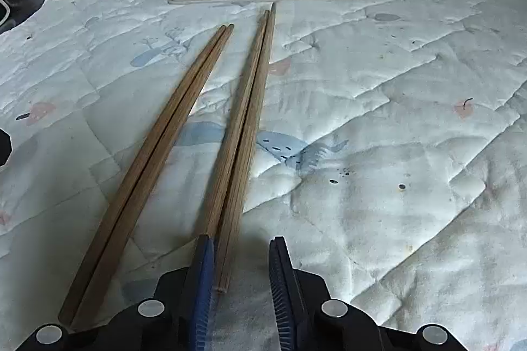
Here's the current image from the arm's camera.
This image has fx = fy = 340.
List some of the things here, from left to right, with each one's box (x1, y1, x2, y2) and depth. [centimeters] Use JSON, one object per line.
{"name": "wooden chopstick", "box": [69, 24, 233, 330], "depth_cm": 12.7}
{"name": "wooden chopstick", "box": [201, 11, 269, 238], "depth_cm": 14.5}
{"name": "wooden chopstick", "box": [215, 4, 276, 293], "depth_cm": 13.6}

